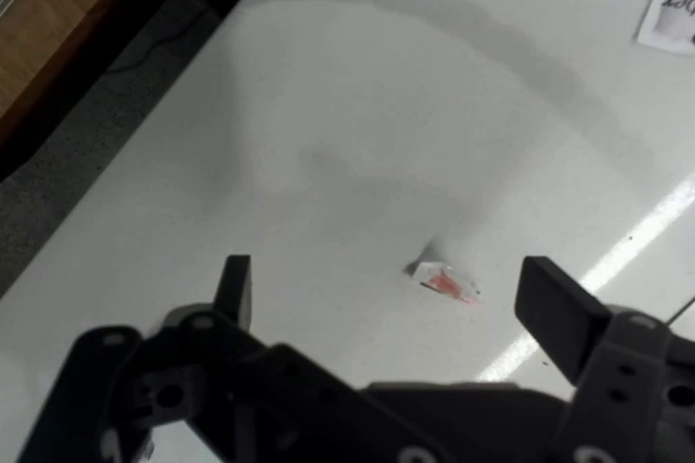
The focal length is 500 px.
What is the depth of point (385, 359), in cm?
20.3
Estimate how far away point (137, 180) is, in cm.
20.1
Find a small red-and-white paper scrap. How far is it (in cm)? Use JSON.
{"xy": [435, 274], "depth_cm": 19.6}
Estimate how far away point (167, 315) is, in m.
0.202
